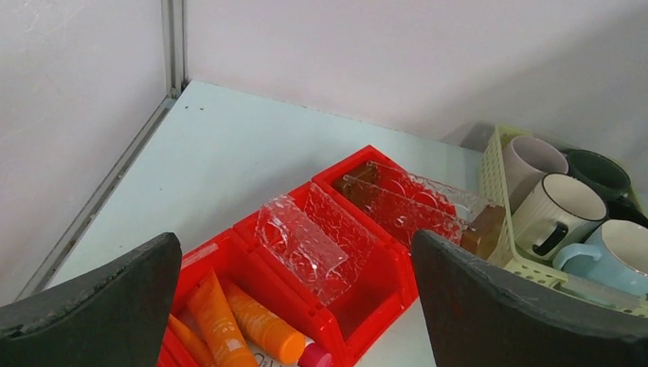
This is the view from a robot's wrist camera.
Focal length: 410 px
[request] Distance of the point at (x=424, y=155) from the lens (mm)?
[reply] 718 millimetres
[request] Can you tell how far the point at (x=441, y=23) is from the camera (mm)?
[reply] 635 millimetres
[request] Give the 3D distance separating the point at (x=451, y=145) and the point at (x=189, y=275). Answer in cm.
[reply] 54.3 centimetres
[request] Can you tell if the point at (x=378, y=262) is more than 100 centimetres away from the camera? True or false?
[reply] false
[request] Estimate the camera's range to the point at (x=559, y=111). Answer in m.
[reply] 0.708 metres
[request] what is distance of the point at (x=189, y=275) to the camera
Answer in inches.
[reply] 15.6 inches
